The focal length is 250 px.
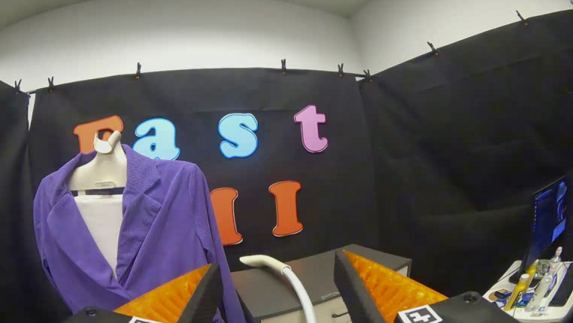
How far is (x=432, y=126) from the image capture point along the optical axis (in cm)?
122.3

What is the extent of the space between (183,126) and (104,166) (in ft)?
2.48

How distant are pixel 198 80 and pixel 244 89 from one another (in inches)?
10.51

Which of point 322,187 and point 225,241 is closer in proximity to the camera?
point 225,241

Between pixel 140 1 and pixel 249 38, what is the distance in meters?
1.35

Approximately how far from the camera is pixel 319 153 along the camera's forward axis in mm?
1418

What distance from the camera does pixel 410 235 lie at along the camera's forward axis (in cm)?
130.9

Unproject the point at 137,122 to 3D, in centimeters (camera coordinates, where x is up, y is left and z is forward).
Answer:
(23.4, 76.1, 108.3)

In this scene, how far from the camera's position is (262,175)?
126.5 centimetres

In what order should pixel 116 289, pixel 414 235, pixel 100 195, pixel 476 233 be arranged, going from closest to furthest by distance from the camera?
pixel 116 289
pixel 100 195
pixel 476 233
pixel 414 235

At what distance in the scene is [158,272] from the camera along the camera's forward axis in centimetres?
41.3

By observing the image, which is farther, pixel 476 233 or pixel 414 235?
pixel 414 235

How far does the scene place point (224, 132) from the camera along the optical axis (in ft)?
4.04

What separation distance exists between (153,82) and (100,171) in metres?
0.95

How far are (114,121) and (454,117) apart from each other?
1.81 metres

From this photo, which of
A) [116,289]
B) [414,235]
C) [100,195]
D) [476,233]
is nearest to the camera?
[116,289]

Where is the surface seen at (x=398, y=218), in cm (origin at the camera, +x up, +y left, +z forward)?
(-40.6, -70.1, 139.3)

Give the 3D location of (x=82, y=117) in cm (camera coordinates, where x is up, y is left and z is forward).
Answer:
(28.2, 109.2, 96.6)

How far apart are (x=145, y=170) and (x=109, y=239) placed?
19.7cm

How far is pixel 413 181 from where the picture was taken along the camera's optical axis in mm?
1332

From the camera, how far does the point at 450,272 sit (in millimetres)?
1055

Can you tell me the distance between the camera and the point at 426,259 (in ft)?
3.94
